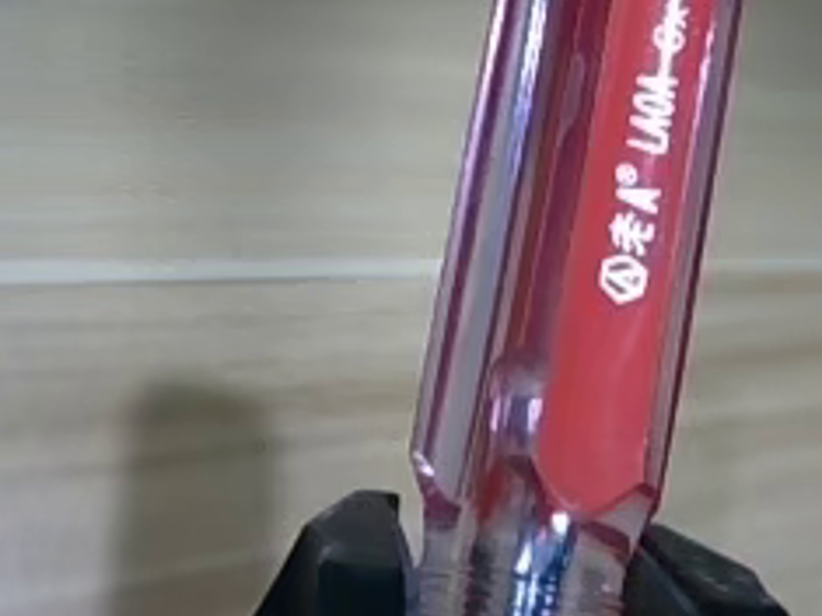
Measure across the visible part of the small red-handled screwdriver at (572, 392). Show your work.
Real size ≈ 2.0 cm
Edges: (428, 368), (673, 410)
Size in pixels = √((673 − 428)² + (410 − 368)²) = 249 px
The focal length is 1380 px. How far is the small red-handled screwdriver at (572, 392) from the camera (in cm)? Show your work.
Depth = focal length × real size / size in pixels = 1380 × 2.0 / 249 = 11.1 cm
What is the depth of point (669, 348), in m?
0.111
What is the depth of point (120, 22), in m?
0.231
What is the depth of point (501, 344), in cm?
11.1
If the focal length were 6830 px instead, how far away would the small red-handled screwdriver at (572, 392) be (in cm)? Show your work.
Depth = focal length × real size / size in pixels = 6830 × 2.0 / 249 = 54.9 cm
